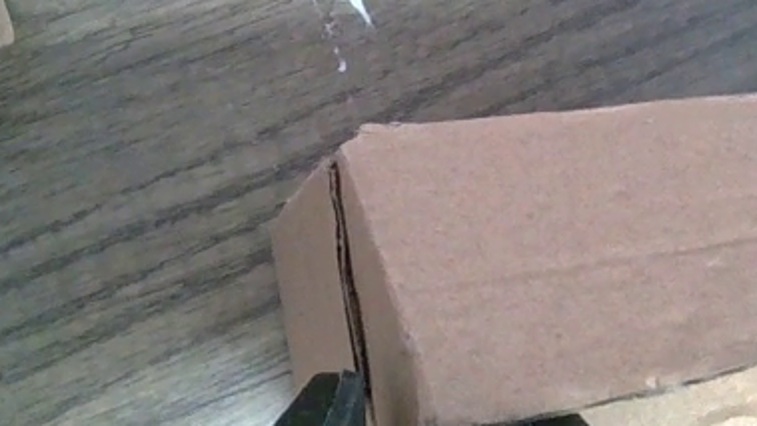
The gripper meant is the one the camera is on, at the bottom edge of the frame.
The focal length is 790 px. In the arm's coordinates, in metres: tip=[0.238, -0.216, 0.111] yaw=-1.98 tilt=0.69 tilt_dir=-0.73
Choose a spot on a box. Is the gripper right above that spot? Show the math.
Box: at (712, 275)
Going straight down, the gripper lands at: (430, 416)
Offset right in the image ≈ 0.032 m
Offset up in the image ≈ 0.016 m
Image right, in the arm's axes = (cos(yaw), sin(yaw)) = (cos(-1.98), sin(-1.98)) = (-0.398, -0.917)
Image up, in the arm's axes = (-sin(yaw), cos(yaw)) = (0.917, -0.398)
Move = offset right * image right + offset up * image up = 0.032 * (-0.398, -0.917) + 0.016 * (0.917, -0.398) = (0.002, -0.036) m
Target = tip + move = (0.238, -0.216) + (0.002, -0.036) = (0.240, -0.252) m
Length of the move = sqrt(0.002^2 + (-0.036)^2) = 0.036 m
Lined up (within 0.02 m)? 0.036 >= 0.02, so no
